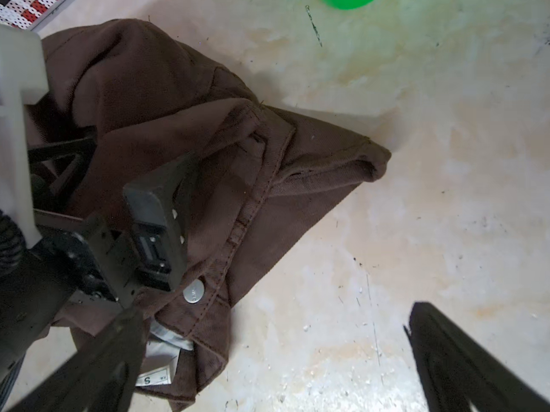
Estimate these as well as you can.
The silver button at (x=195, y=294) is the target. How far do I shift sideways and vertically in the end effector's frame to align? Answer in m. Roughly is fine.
To center the silver button at (x=195, y=294) on the tool axis, the gripper moves 0.07 metres left and 0.10 metres down.
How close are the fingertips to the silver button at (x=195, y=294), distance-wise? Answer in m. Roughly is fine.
The fingertips are 0.16 metres from the silver button at (x=195, y=294).
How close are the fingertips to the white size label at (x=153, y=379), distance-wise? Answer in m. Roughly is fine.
The fingertips are 0.20 metres from the white size label at (x=153, y=379).
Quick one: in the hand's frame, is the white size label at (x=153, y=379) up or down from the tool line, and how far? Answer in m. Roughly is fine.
The up/down move of the end effector in its own frame that lines it up with the white size label at (x=153, y=379) is 0.16 metres down.
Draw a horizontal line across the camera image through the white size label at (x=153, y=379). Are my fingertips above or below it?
In the camera image, the fingertips are above the white size label at (x=153, y=379).
